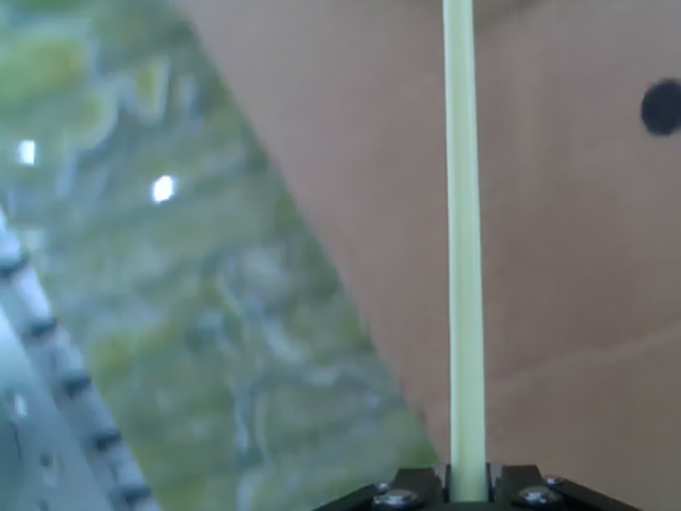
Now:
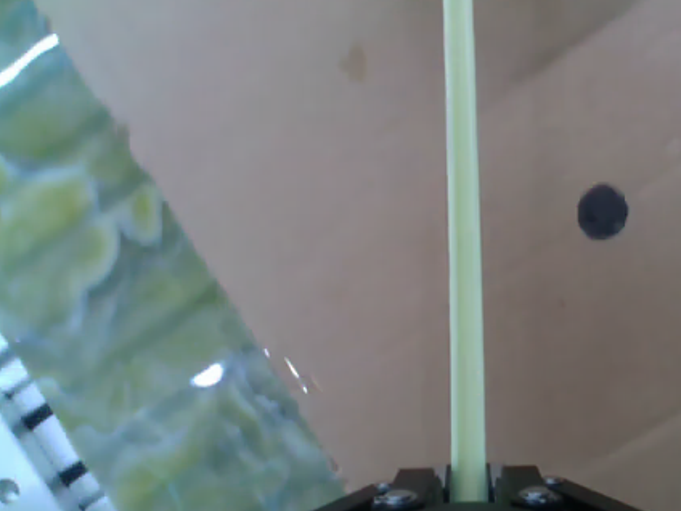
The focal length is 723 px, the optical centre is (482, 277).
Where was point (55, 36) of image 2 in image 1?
out of view
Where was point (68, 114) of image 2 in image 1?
out of view
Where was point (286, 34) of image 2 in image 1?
out of view
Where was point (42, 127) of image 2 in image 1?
out of view
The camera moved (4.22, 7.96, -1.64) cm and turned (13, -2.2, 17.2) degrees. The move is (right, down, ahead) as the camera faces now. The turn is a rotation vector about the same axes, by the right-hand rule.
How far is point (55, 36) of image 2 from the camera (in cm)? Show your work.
Match in image 1: out of view, so can't triangulate
Estimated depth ≈ 41.7 cm
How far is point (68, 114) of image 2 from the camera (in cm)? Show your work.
Match in image 1: out of view, so can't triangulate
Estimated depth ≈ 41.9 cm
